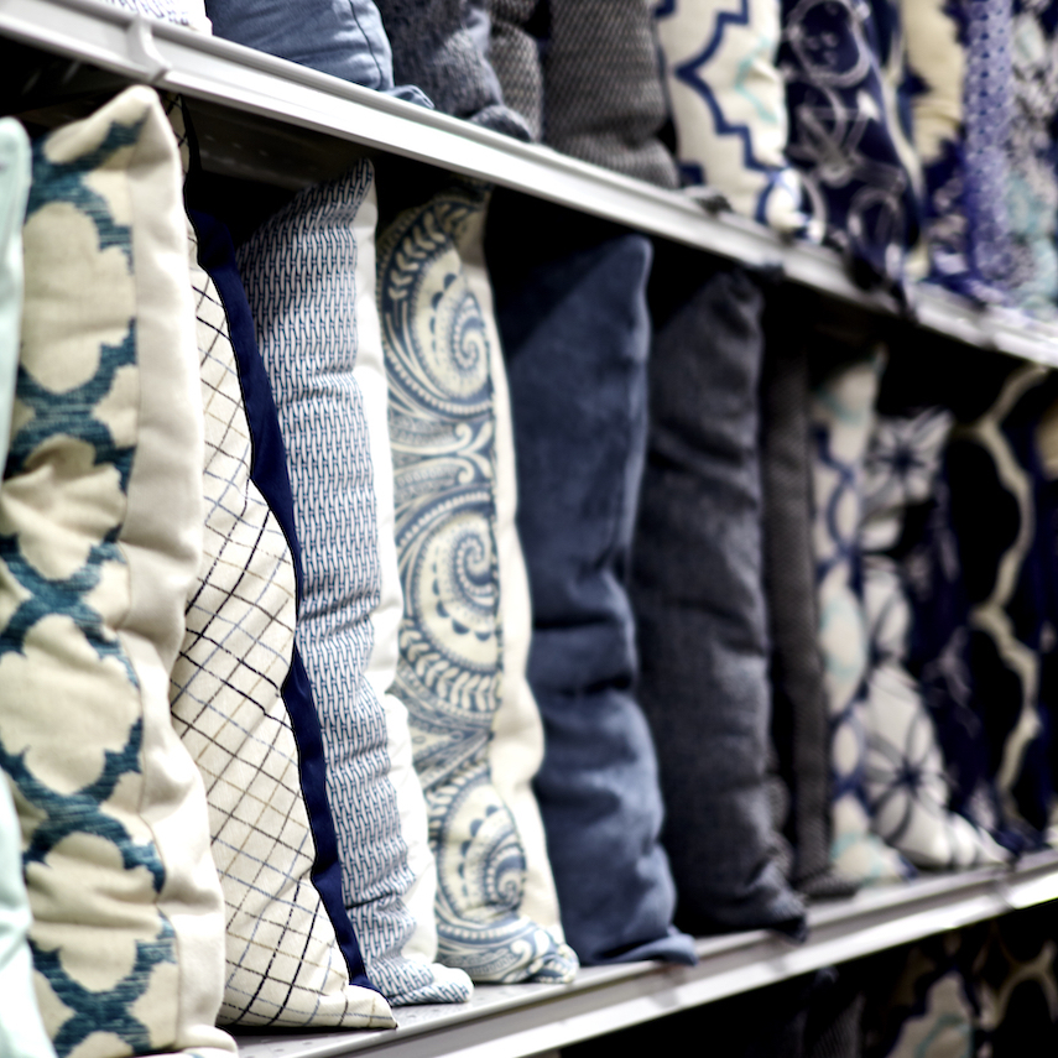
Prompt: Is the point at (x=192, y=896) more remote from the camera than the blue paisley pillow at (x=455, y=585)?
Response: No.

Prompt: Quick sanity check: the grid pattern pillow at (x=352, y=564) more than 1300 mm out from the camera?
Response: No.

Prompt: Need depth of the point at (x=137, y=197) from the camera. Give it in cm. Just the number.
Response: 87

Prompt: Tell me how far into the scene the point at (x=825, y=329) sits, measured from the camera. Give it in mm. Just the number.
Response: 1454

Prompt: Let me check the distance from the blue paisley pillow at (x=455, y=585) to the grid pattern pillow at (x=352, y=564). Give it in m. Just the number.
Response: 0.11

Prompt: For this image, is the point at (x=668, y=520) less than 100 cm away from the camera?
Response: No.

